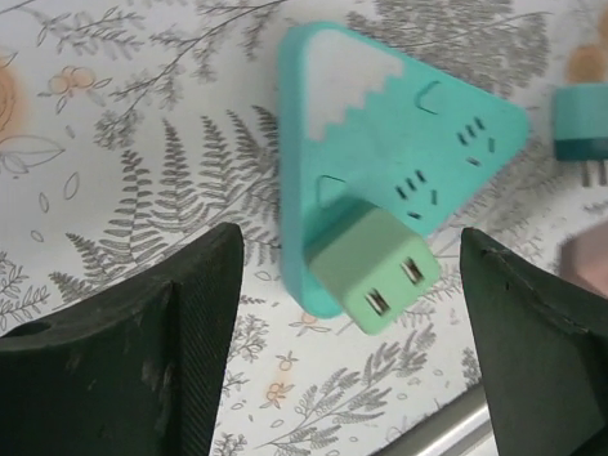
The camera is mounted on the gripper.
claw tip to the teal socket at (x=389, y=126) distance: 9.6 cm
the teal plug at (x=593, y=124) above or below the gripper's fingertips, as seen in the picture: above
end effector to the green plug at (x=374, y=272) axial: 1.1 cm
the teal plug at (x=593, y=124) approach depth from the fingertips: 12.5 cm
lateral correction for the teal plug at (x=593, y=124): right
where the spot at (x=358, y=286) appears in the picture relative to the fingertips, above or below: below
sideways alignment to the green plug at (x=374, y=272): 0.9 cm to the right
